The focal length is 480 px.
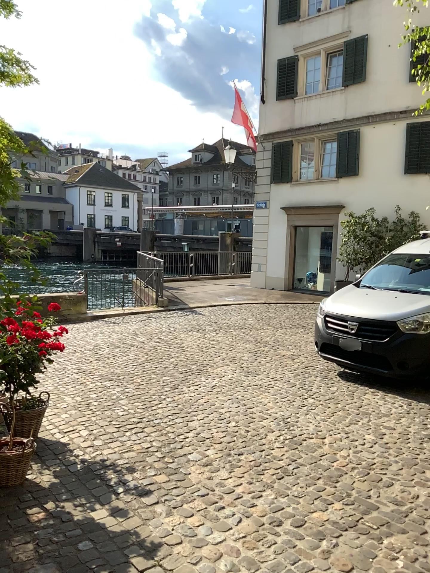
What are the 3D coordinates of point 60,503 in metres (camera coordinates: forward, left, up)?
(2.87, 0.94, -1.32)

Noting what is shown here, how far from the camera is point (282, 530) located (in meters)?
2.57

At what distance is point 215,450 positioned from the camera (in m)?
3.60

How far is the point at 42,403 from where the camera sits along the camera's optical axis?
3357mm

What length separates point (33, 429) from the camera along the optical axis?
3295mm

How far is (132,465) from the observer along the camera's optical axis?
11.0 feet

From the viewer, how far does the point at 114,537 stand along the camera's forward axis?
2.54m

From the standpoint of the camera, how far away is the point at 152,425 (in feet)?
13.4

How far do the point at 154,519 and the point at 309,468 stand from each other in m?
1.18

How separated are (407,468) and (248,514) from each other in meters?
1.33

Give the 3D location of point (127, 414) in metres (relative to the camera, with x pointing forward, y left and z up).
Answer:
(4.34, 0.81, -1.18)

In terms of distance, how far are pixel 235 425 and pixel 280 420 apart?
42cm

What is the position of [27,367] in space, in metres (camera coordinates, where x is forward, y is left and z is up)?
(3.18, 1.26, -0.55)

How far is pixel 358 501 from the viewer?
2.89 metres

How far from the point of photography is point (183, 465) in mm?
3338
